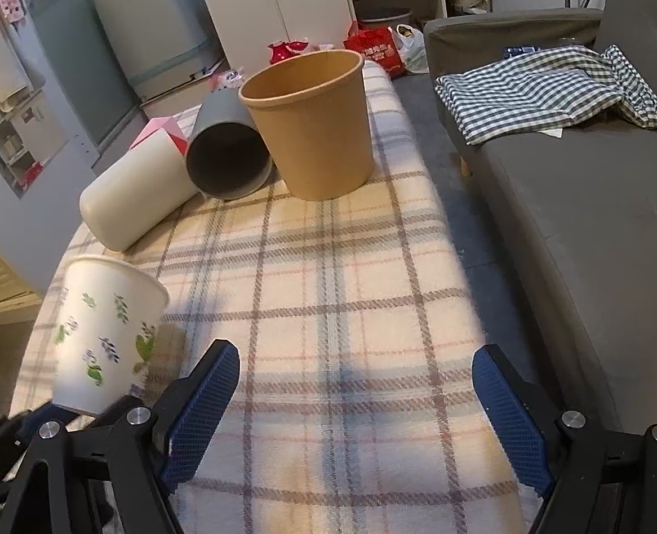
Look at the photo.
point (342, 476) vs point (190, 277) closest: point (342, 476)
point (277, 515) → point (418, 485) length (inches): 2.5
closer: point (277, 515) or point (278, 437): point (277, 515)
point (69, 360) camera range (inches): 5.4
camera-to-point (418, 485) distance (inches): 4.8
